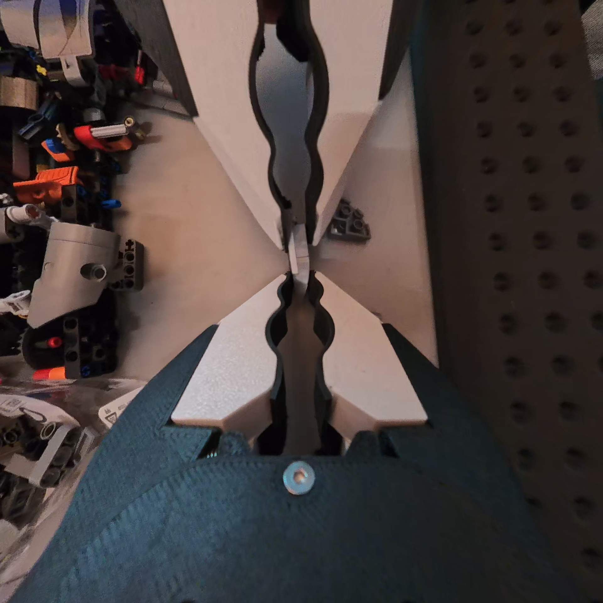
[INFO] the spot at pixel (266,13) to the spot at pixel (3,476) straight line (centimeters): 25
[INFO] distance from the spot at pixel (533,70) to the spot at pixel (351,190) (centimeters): 12
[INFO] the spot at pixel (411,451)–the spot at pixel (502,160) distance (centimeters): 16
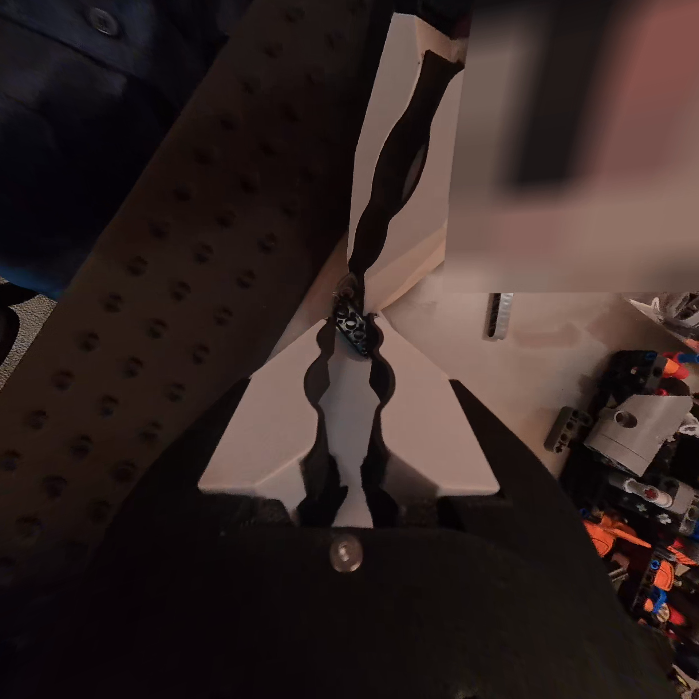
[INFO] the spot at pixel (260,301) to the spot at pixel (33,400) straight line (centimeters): 11
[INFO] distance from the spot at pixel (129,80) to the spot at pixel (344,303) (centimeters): 17
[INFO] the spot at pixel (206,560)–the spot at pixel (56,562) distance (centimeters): 16
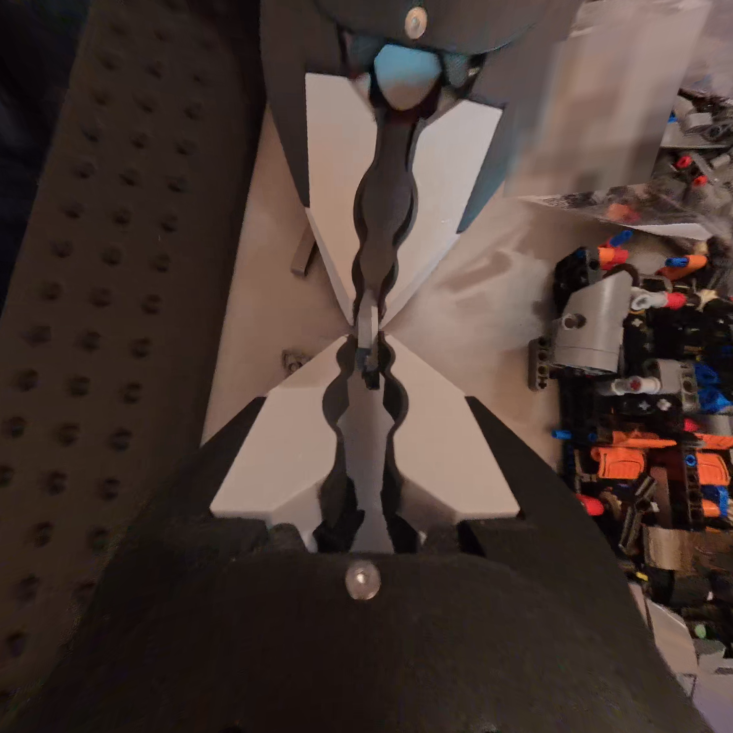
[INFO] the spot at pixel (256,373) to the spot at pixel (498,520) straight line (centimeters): 14
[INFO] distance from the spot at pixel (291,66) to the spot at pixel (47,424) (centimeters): 18
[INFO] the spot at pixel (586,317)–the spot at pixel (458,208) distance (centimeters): 8
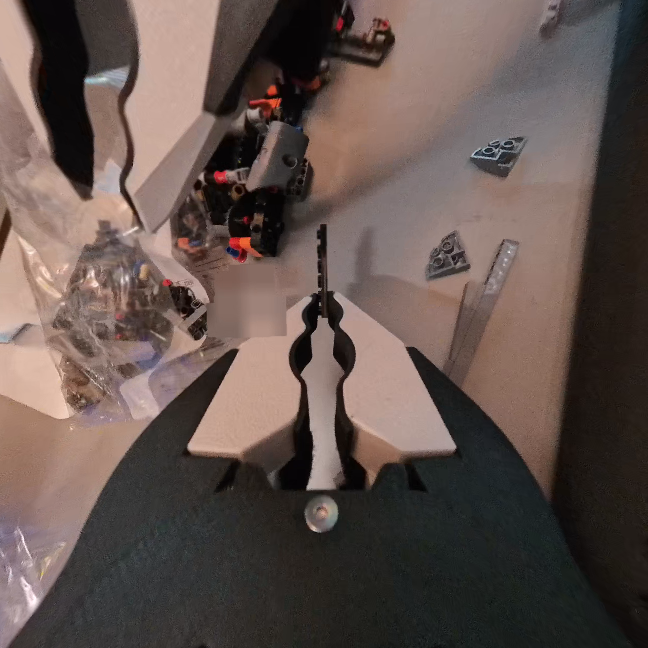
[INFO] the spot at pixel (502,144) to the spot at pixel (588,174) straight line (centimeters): 5
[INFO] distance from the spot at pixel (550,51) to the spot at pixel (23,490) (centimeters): 52
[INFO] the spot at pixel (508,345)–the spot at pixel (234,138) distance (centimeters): 22
